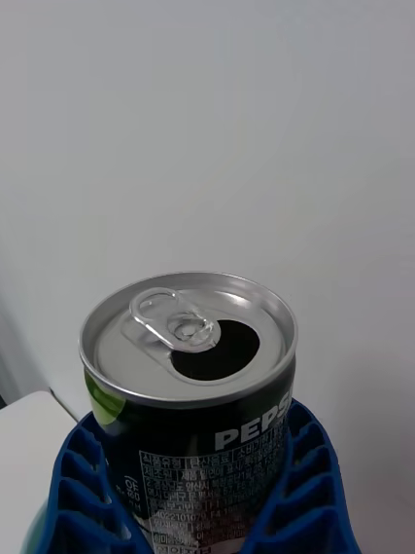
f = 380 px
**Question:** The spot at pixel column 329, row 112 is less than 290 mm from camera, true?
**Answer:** Yes.

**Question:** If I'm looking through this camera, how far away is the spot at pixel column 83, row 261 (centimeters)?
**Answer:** 38.5

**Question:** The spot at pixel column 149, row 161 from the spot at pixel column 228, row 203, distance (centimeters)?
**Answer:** 7.1

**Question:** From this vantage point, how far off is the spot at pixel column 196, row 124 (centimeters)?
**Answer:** 20.0

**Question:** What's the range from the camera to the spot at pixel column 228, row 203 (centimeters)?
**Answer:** 20.3

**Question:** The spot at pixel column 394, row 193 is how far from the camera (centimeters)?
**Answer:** 14.0

